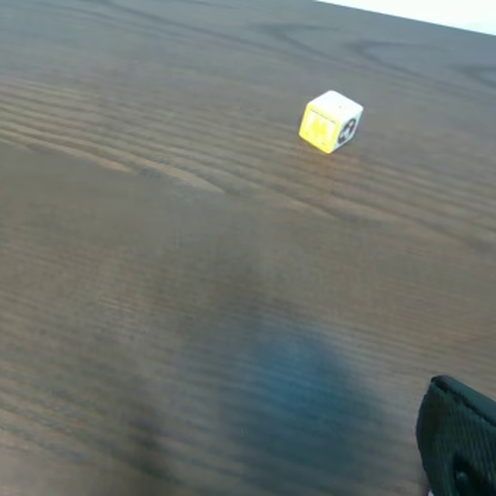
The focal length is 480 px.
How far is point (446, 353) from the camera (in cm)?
25.2
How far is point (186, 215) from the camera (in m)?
0.30
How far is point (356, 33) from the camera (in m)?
0.50
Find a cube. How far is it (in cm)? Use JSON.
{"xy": [331, 114], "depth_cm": 34.0}
